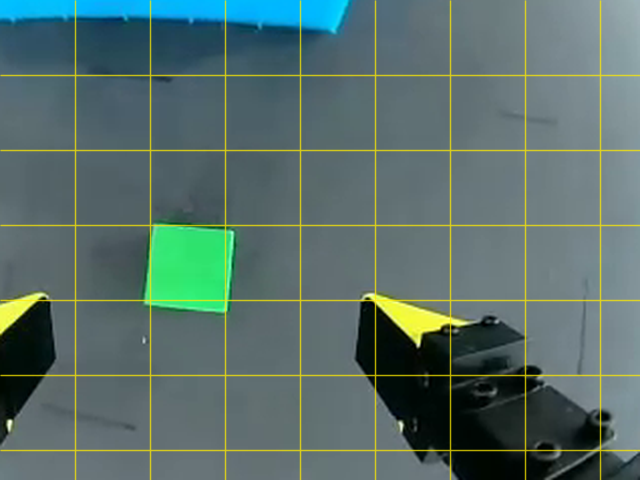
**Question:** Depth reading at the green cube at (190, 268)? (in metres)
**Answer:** Approx. 0.139 metres

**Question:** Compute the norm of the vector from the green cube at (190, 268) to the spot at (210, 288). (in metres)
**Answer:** Approx. 0.010 metres

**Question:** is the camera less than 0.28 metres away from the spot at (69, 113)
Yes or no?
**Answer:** Yes

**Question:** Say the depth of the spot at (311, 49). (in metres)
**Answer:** Approx. 0.186 metres

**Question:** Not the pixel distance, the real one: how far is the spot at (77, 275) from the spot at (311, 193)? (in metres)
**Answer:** Approx. 0.104 metres

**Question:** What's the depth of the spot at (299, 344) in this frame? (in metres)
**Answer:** Approx. 0.171 metres

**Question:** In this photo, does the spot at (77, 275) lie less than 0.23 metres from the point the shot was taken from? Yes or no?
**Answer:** Yes

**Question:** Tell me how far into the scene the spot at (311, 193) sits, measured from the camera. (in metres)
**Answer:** Approx. 0.178 metres

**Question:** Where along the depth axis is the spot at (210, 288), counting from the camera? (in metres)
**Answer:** Approx. 0.140 metres

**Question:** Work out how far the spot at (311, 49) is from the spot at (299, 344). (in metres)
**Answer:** Approx. 0.133 metres

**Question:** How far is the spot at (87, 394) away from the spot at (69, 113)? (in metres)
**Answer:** Approx. 0.126 metres

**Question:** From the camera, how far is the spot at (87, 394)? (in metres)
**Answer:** Approx. 0.151 metres

